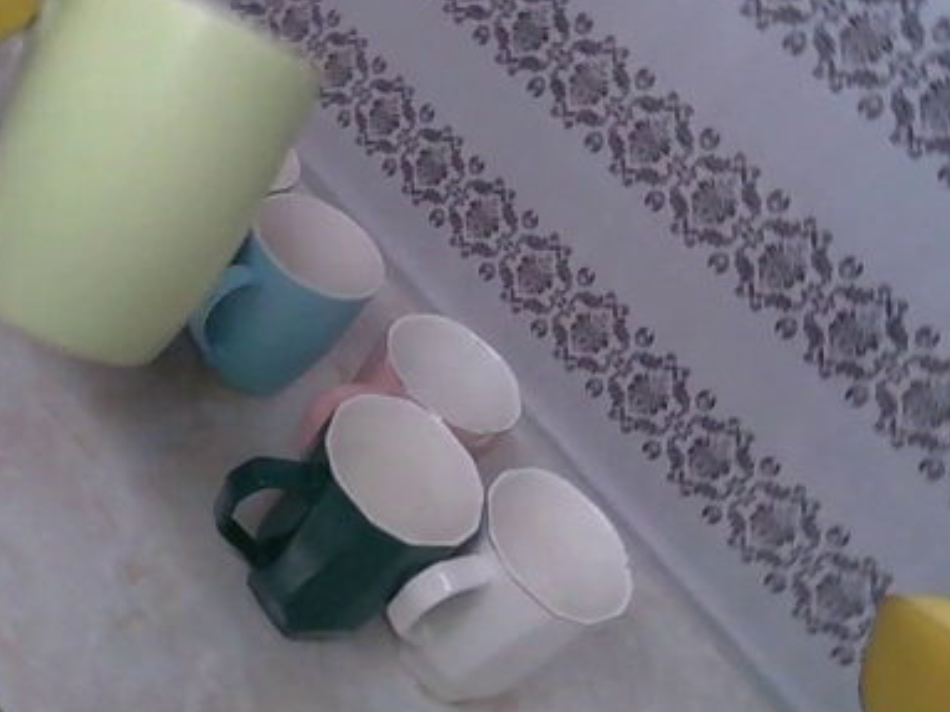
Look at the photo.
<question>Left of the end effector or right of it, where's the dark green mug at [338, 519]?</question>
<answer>left</answer>
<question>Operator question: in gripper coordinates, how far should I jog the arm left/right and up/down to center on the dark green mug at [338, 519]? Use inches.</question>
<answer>left 0.7 and down 8.0</answer>
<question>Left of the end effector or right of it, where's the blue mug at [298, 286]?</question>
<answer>left</answer>
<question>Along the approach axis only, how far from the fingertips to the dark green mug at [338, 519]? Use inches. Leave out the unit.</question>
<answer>10.4</answer>
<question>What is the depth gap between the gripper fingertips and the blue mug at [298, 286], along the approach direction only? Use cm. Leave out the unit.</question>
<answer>39.5</answer>
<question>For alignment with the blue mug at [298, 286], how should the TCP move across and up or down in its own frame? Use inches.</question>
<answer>left 1.6 and down 6.2</answer>
